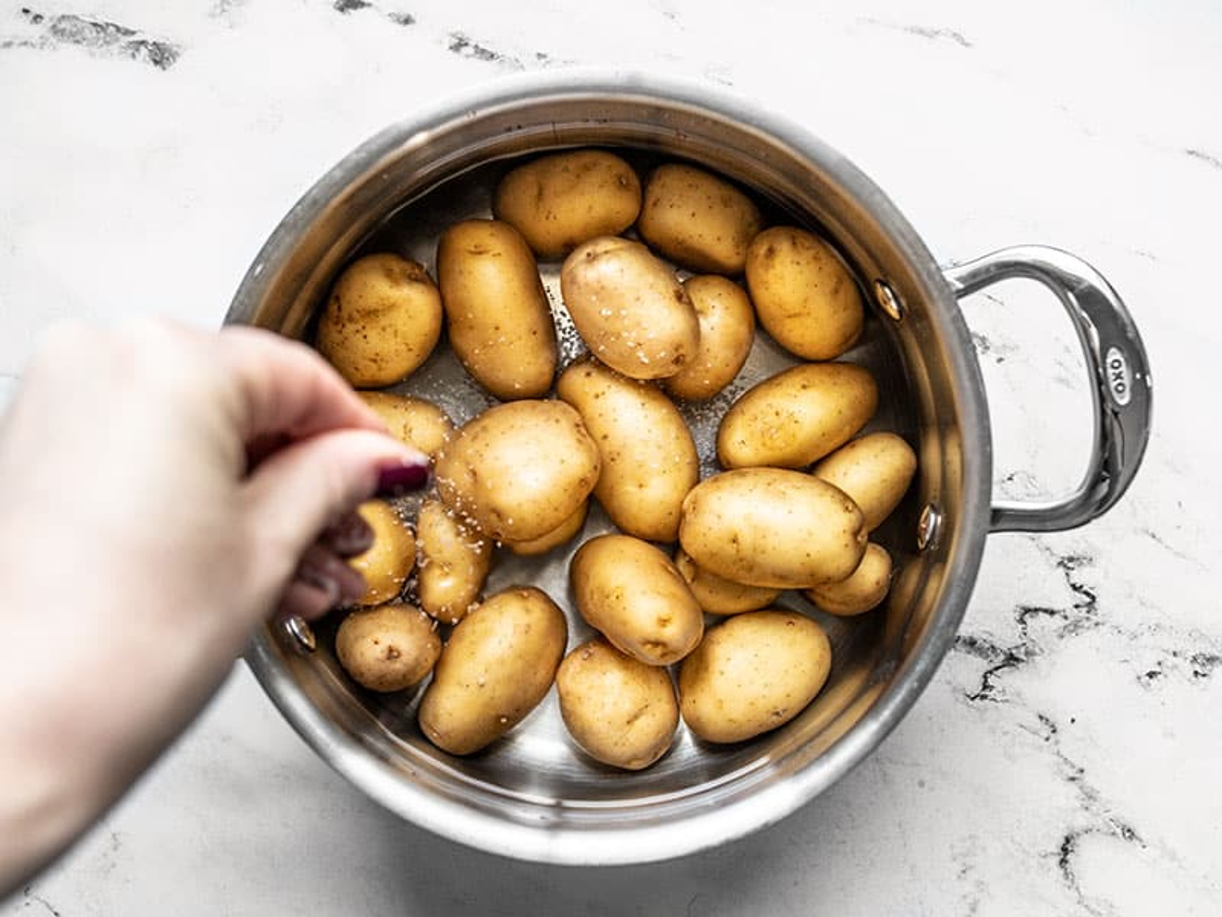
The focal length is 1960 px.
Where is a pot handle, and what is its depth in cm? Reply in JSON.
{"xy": [1103, 367], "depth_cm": 64.0}
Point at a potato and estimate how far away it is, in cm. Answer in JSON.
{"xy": [772, 528], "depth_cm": 67.7}
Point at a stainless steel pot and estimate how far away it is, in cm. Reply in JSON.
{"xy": [914, 401], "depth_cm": 71.9}
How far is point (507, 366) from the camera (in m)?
0.704
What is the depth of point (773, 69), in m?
0.749
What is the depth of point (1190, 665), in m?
0.745
